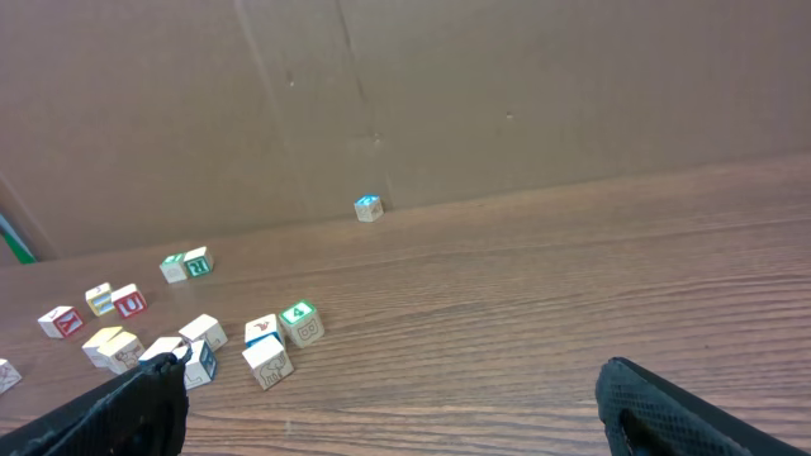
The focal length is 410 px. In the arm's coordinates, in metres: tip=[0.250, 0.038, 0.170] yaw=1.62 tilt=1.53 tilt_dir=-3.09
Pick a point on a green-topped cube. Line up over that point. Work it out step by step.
Green-topped cube: at (300, 321)
Where the gripper would land: below the image
Error right in the image ~ -0.133 m
Error up in the image ~ 0.234 m
Image right, in the arm's axes = (cos(yaw), sin(yaw)) = (cos(1.62), sin(1.62)) = (-0.049, 0.999)
Image up, in the arm's axes = (-sin(yaw), cos(yaw)) = (-0.999, -0.049)
Move = error right * image right + error up * image up = -0.133 * (-0.049, 0.999) + 0.234 * (-0.999, -0.049) = (-0.227, -0.144) m
New position = tip + move = (0.250, 0.038) + (-0.227, -0.144) = (0.023, -0.106) m
Distance to move = sqrt((-0.227)**2 + (-0.144)**2) = 0.269 m
Lined up already (within 0.02 m)? 0.269 >= 0.02, so no
